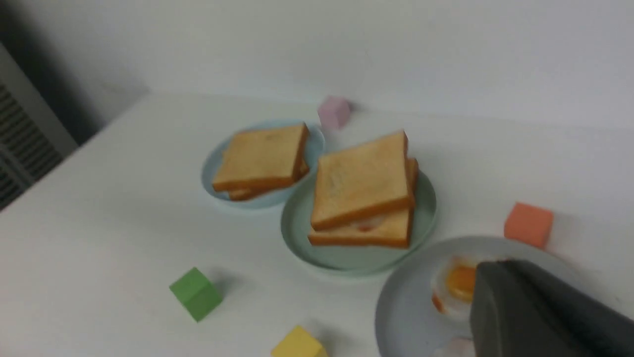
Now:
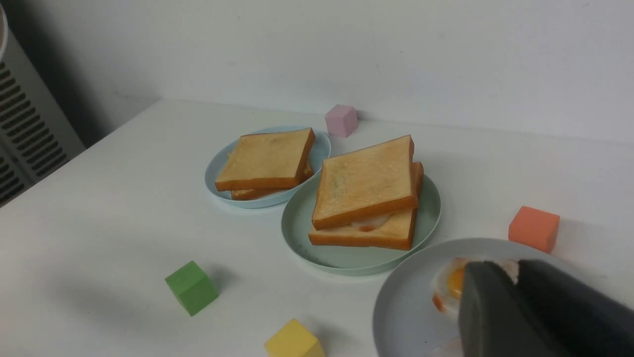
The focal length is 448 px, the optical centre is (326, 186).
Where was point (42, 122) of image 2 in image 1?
[31, 120]
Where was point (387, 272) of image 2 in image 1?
[387, 273]
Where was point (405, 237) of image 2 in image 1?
[403, 236]
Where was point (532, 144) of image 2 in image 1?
[526, 133]
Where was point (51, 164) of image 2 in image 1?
[44, 163]
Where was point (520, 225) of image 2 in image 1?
[515, 222]
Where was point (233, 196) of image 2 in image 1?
[230, 197]
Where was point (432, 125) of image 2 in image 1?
[425, 115]
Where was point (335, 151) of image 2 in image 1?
[329, 146]
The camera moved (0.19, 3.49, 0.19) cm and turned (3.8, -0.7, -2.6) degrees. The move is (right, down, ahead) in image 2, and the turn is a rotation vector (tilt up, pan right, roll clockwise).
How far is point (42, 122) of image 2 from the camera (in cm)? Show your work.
Match in image 1: (31, 120)
Lens distortion: small
With the camera's turn undone = (31, 120) rotated by (-3.8, 0.7, 2.6) degrees = (44, 138)
Shift in y = 138 − 122 = 16 px
Pixels from centre = 138 − 186 = -48 px
Depth = (focal length × move down − pixels from centre × move ahead) ÷ shift = (448 × 3.49 − (-48) × 0.19) ÷ 16 = (1563.52 − (-9.12)) ÷ 16 = 1572.64 ÷ 16 = 98.3 cm
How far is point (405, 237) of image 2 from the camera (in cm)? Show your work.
Match in image 1: (403, 236)
Lens distortion: small
With the camera's turn undone = (403, 236) rotated by (-3.8, 0.7, 2.6) degrees = (406, 270)
Shift in y = 270 − 237 = 33 px
Pixels from centre = 270 − 186 = 84 px
Depth = (focal length × move down − pixels from centre × move ahead) ÷ shift = (448 × 3.49 − 84 × 0.19) ÷ 33 = (1563.52 − 15.96) ÷ 33 = 1547.56 ÷ 33 = 46.9 cm
